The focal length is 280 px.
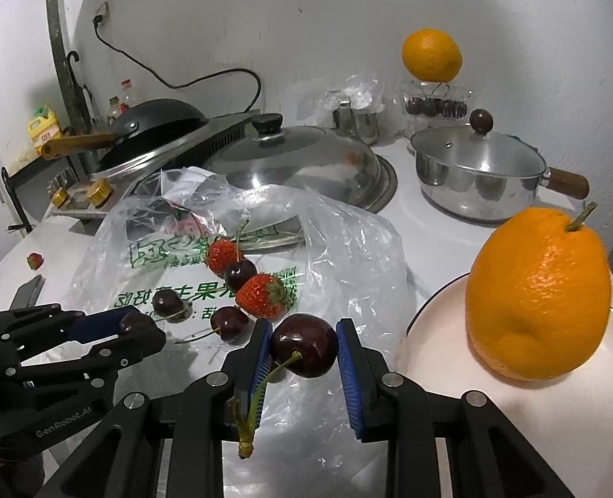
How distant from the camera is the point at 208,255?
0.797ft

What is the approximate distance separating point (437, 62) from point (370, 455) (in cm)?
44.2

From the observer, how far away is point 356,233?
18.4 centimetres

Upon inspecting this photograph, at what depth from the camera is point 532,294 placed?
0.292ft

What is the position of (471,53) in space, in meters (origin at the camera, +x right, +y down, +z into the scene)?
(0.315, -0.374, 0.367)

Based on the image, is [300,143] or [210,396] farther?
[300,143]

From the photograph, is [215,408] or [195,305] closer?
[215,408]

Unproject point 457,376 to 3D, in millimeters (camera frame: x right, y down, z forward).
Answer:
(88, 74, 133)

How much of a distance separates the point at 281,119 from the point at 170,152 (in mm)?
184

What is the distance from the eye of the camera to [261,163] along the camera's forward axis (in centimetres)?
31.3

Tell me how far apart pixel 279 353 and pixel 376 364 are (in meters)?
0.038

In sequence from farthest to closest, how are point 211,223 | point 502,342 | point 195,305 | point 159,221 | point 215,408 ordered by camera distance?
point 159,221 → point 211,223 → point 195,305 → point 502,342 → point 215,408

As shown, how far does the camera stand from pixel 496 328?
106 mm

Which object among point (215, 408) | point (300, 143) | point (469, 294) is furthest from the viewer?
point (300, 143)

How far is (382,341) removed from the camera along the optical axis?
0.127 m

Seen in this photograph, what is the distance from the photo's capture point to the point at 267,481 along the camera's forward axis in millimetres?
109

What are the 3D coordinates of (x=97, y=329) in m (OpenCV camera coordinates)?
(-0.142, 0.054, 0.147)

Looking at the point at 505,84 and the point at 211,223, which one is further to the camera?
the point at 505,84

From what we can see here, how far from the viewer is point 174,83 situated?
647 millimetres

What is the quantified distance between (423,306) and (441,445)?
0.083 meters

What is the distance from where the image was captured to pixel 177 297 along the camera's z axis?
0.701ft

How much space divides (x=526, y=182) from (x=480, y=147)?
2.93 inches

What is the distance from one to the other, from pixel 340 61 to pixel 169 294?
540 mm
